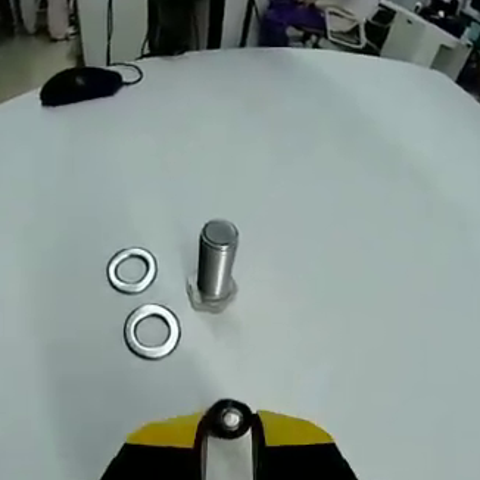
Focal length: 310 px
Q1. From this view, does the small washer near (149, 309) appear wider than 2.4 centimetres? (Y/N)
A1. Y

Q2. Seen from the camera, does the small washer have to move closer or farther to get over to the mouse?
A2. farther

Q3. Does the mouse need to be pushed right or left to be horizontally centred in the photo?
A3. right

Q4. Camera stays still; the small washer moves. Right or left to be horizontally centred?
A4. right

